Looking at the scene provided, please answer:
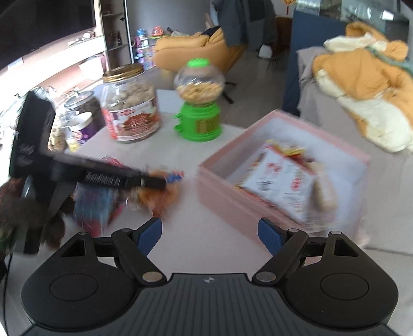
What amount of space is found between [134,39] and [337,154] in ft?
9.977

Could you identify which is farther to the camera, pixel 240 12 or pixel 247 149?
pixel 240 12

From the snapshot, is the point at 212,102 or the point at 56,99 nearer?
the point at 212,102

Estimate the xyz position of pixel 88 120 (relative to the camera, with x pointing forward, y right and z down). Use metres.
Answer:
(0.462, -0.350, -0.158)

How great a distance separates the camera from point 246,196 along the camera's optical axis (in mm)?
189

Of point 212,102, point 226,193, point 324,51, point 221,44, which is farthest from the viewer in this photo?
point 221,44

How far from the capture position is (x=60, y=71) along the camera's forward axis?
1288 millimetres

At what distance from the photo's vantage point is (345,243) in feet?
0.223

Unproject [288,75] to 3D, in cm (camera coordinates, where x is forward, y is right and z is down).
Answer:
(125.7, 60.7, -76.3)

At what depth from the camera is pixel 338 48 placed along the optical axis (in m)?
0.699

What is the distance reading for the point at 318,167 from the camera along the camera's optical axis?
27.7 cm

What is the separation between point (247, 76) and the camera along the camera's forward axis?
2.203 metres

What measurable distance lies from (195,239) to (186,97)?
9.07 inches

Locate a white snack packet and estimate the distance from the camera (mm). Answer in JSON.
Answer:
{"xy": [279, 186], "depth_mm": 220}

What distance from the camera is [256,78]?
2146 mm

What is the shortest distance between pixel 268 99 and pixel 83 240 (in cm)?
191.0

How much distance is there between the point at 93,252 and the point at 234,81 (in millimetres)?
2296

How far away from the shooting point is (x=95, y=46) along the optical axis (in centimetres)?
150.7
